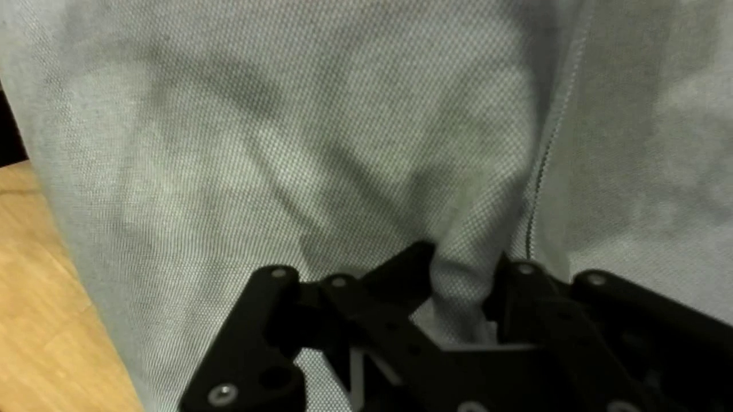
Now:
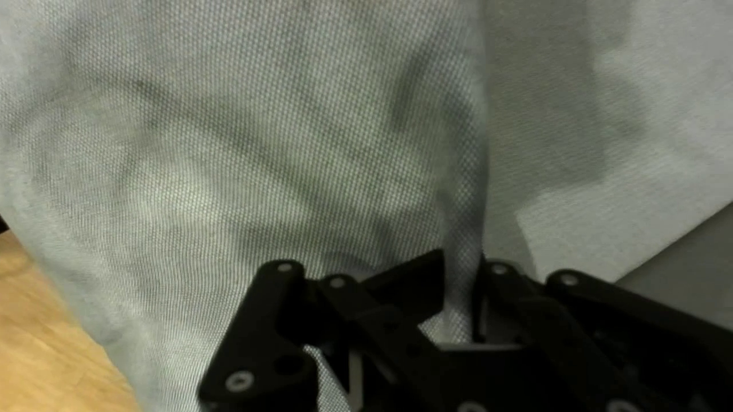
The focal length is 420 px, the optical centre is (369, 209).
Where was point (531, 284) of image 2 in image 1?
on the gripper
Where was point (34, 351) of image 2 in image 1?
[49, 270]
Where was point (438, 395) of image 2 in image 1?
on the gripper
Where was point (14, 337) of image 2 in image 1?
[34, 253]
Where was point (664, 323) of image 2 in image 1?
on the gripper
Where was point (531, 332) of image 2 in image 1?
on the gripper
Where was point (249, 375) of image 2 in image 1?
on the gripper
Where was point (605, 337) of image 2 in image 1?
on the gripper
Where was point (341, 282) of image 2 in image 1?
on the gripper
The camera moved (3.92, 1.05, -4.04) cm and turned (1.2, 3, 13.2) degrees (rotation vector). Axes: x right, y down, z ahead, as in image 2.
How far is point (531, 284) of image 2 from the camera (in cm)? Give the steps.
In image 1: it moves with the camera, so can't triangulate
Depth by eye ≈ 12.5 cm
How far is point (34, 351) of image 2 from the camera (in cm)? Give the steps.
In image 1: (49, 270)
Lens distortion: small
Without the rotation = (49, 270) rotated by (-1.2, -3, -13.2) degrees = (36, 359)
Disparity in y = 359 − 351 = 8 px, too small to triangulate
Depth by eye ≈ 124.5 cm
